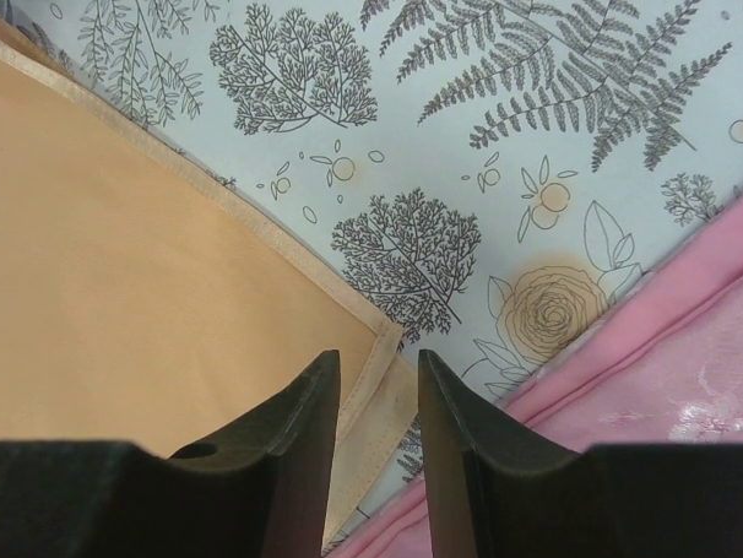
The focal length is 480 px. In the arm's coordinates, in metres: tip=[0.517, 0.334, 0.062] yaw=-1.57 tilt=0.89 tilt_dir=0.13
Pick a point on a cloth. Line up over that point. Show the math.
Cloth: at (673, 368)
Where the gripper would land: (394, 349)
Gap right in the picture ≈ 0.097 m
Gap up in the picture ≈ -0.004 m
Picture right, in the arm's axes = (cos(yaw), sin(yaw)) = (cos(-1.57), sin(-1.57)) = (0.001, -1.000)
Picture up, in the arm's axes = (-sin(yaw), cos(yaw)) = (1.000, 0.001)
Move = gap right * picture right + gap up * picture up = 0.097 * (0.001, -1.000) + (-0.004) * (1.000, 0.001) = (-0.004, -0.097) m
Goal = tip + move = (0.517, 0.334) + (-0.004, -0.097) = (0.513, 0.237) m
Distance to move = sqrt((-0.004)^2 + (-0.097)^2) = 0.097 m
Lined up before moving (within 0.02 m)? 0.097 >= 0.02, so no
